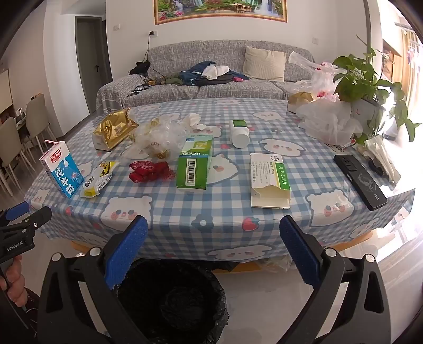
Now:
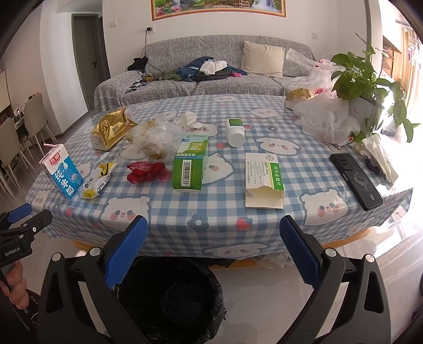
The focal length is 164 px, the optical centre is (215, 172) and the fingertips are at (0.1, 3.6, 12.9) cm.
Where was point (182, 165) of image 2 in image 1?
[186, 164]
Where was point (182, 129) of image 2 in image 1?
[186, 130]
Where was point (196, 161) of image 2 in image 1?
[201, 160]
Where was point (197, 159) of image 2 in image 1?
[202, 158]
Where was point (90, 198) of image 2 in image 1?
[91, 197]
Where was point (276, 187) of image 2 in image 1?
[283, 186]
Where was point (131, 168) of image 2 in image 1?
[133, 167]
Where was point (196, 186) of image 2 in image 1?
[201, 185]
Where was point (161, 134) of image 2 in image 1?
[164, 133]
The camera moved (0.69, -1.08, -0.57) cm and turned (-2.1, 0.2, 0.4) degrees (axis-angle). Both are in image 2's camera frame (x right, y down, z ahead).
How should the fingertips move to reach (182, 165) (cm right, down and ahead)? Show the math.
In image 1: (186, 164)
Lens distortion: small
Corrected for the turn = (186, 164) rotated by (2.1, -0.2, -0.4) degrees = (185, 158)
Shift in y = 158 - 165 = -7 px, too small to triangulate
Depth by eye ~ 25.3 cm
Right of the camera ~ -5.3 cm
Down from the camera ~ -1.1 cm
Offset = (right, down, depth) - fingertips = (-5.3, -1.1, 25.3) - (0.1, 3.6, 12.9) = (-5.4, -4.7, 12.4) cm
Between the fingers? no
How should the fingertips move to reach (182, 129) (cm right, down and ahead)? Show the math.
In image 1: (186, 130)
Lens distortion: small
Corrected for the turn = (186, 130) rotated by (2.1, -0.2, -0.4) degrees = (185, 124)
Shift in y = 124 - 129 = -5 px, too small to triangulate
Depth by eye ~ 32.4 cm
Right of the camera ~ -6.9 cm
Down from the camera ~ -8.8 cm
Offset = (right, down, depth) - fingertips = (-6.9, -8.8, 32.4) - (0.1, 3.6, 12.9) = (-7.0, -12.4, 19.5) cm
Between the fingers? no
